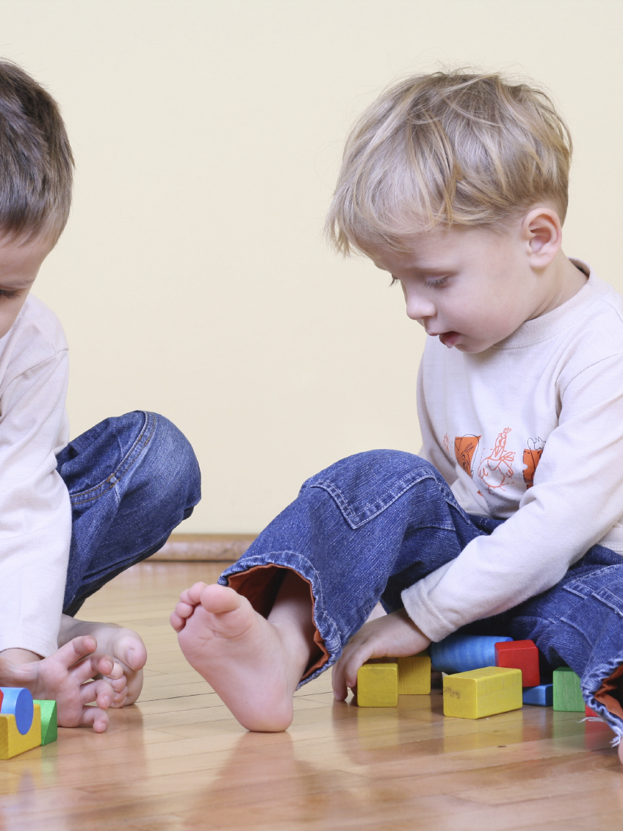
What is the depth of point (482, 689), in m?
1.574
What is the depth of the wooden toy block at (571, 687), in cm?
159.6
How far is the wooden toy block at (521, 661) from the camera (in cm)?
162.3
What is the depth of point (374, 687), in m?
1.613
